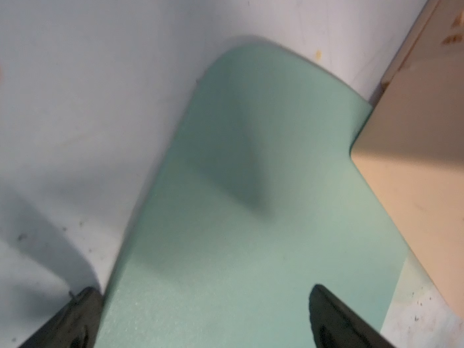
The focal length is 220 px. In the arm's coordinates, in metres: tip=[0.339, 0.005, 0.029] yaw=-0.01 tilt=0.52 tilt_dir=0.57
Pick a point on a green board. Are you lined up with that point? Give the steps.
Green board: at (254, 226)
Going straight down, the gripper lands at: (195, 263)
Offset right in the picture ≈ 0.033 m
Offset up in the picture ≈ 0.011 m
Picture right, in the arm's axes = (cos(yaw), sin(yaw)) = (cos(-0.01), sin(-0.01)) = (1.000, -0.010)
Picture up, in the arm's axes = (-sin(yaw), cos(yaw)) = (0.010, 1.000)
Move = offset right × picture right + offset up × picture up = 0.033 × (1.000, -0.010) + 0.011 × (0.010, 1.000) = (0.033, 0.011) m
Goal = tip + move = (0.339, 0.005) + (0.033, 0.011) = (0.372, 0.016) m
Length of the move = √(0.033² + 0.011²) = 0.035 m
Lined up (within 0.02 m)? 0.035 ≥ 0.02, so no
